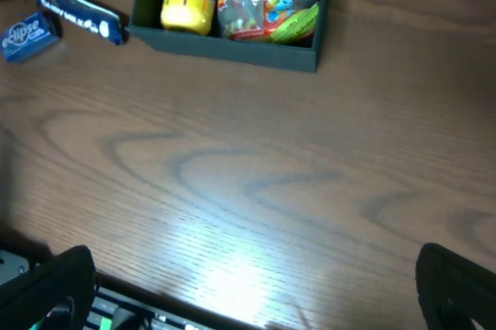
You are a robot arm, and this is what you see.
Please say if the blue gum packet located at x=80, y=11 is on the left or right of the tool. Left.
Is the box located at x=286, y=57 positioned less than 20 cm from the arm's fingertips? No.
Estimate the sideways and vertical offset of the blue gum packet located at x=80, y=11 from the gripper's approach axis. 216 mm to the left, 58 mm up.
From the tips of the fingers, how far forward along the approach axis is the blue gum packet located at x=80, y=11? 374 mm.
